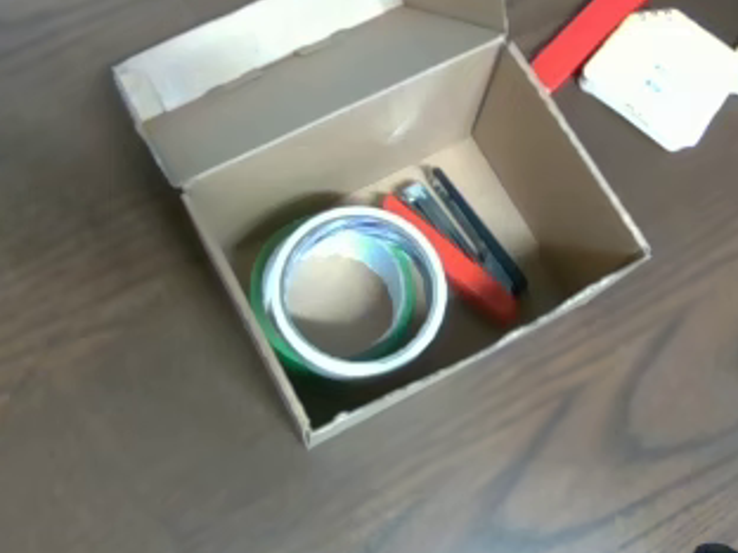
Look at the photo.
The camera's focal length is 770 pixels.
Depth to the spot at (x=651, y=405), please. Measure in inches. 18.3 inches
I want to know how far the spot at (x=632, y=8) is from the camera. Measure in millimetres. 531 millimetres
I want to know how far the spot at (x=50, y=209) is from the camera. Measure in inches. 18.9 inches
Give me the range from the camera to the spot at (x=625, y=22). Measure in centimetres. 52.6 centimetres
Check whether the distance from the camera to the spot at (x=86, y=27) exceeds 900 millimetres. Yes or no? no
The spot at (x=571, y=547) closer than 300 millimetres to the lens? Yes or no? no
